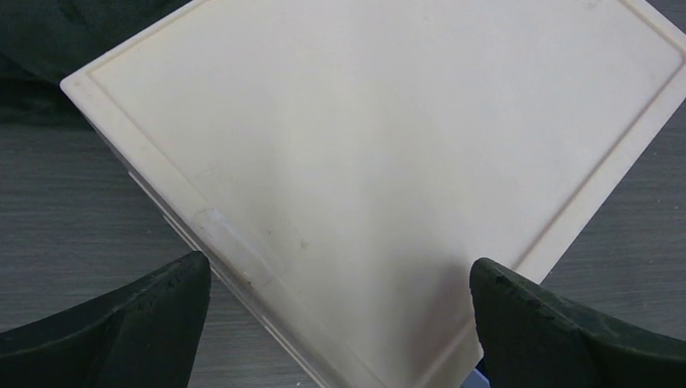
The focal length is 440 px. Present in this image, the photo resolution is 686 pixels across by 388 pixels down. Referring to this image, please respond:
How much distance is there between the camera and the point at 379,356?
14.2cm

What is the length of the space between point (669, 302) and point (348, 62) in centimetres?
43.7

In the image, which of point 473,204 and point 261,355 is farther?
point 261,355

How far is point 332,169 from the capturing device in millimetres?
164

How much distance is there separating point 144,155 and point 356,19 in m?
0.104

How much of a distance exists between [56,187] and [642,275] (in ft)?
1.827

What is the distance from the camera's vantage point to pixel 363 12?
0.192 metres

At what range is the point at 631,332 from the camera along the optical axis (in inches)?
3.20

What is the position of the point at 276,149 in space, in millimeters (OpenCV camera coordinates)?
(-25, -16, 164)

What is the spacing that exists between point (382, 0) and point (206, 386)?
0.996 feet

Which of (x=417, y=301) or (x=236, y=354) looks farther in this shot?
(x=236, y=354)

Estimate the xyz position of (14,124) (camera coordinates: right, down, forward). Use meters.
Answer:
(-0.289, -0.061, 0.382)

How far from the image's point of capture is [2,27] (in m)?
0.291

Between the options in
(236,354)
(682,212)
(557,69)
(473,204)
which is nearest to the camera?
(473,204)

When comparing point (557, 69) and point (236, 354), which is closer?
point (557, 69)

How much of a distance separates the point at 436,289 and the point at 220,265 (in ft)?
0.255

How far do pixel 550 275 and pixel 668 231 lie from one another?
153 millimetres

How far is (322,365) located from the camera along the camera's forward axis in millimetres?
143

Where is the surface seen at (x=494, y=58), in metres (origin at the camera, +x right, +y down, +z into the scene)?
(0.066, -0.059, 0.192)

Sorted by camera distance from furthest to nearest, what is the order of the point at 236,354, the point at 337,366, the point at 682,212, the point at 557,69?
the point at 682,212
the point at 236,354
the point at 557,69
the point at 337,366

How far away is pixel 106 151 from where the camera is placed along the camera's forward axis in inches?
15.27

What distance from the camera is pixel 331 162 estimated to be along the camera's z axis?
0.541 feet

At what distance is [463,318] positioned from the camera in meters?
0.150
